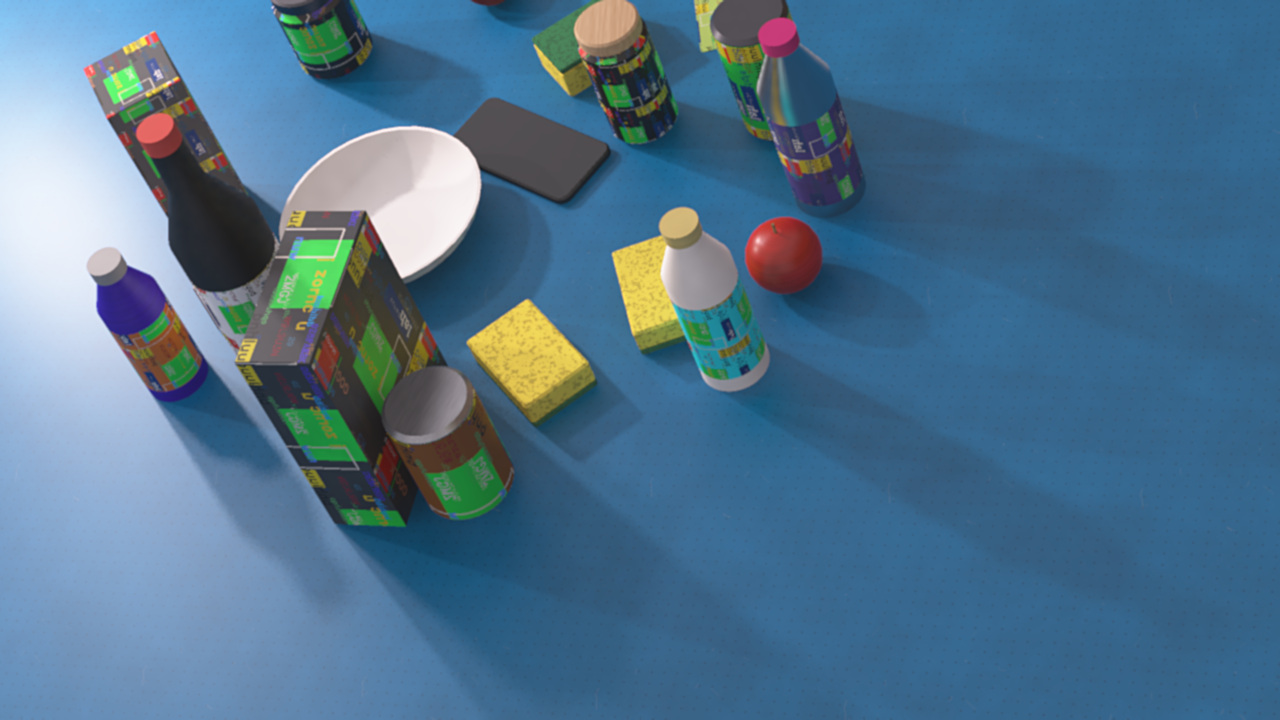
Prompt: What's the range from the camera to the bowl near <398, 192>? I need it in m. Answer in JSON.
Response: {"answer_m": 2.44}

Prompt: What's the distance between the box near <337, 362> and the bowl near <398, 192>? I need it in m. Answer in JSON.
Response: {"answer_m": 0.38}

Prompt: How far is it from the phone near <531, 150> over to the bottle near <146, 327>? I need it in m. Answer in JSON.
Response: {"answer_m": 0.37}

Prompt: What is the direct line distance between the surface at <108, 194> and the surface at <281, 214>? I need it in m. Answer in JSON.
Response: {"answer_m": 0.19}

